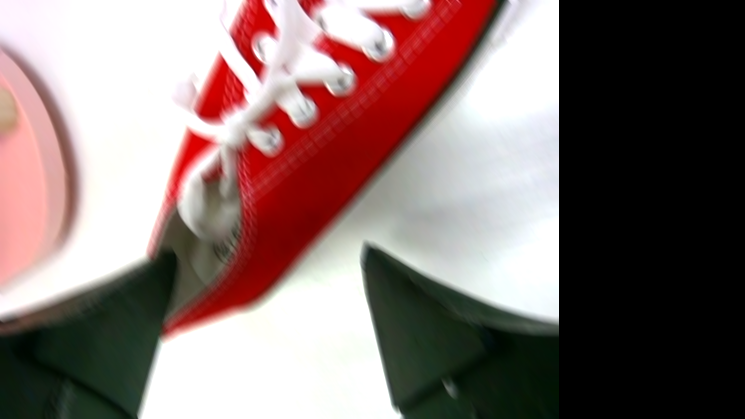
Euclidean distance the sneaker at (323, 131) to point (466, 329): 7.3cm
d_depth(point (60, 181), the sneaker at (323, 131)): 11.6cm
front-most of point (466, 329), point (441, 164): point (466, 329)
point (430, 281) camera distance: 10.2cm
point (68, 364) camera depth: 7.4cm
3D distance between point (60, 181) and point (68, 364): 19.6cm
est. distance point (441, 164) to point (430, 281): 7.2cm
